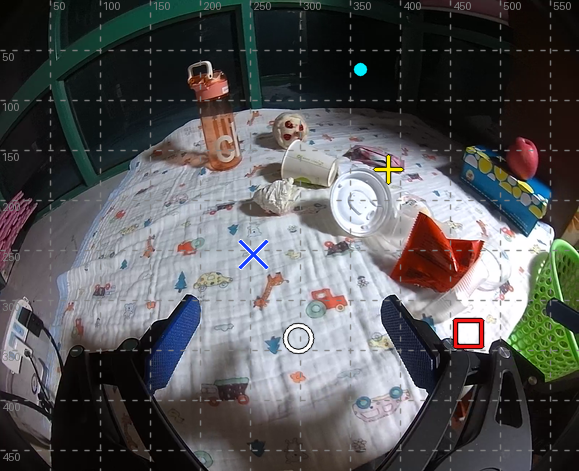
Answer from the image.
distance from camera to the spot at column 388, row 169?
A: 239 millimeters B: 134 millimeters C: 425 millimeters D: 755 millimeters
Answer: C
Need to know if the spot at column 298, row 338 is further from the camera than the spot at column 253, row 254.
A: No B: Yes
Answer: A
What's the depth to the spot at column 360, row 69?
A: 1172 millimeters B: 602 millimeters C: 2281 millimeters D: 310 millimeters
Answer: B
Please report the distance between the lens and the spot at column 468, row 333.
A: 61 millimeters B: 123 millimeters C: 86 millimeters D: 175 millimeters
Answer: D
